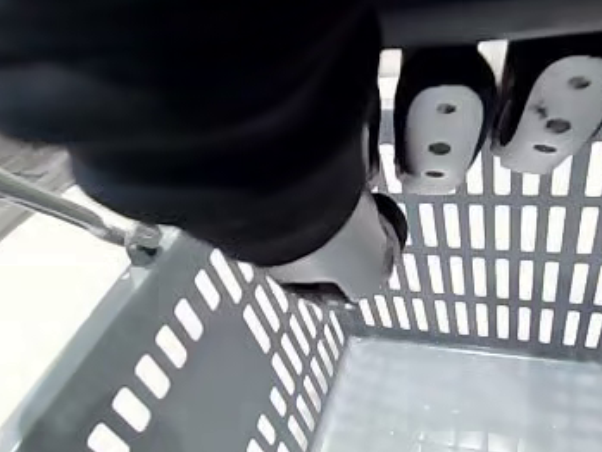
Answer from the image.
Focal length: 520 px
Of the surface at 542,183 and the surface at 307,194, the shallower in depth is the surface at 307,194.
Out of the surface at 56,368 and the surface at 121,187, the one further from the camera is the surface at 56,368.
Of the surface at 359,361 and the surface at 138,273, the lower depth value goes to the surface at 138,273.
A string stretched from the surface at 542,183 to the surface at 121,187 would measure 23.2 centimeters.
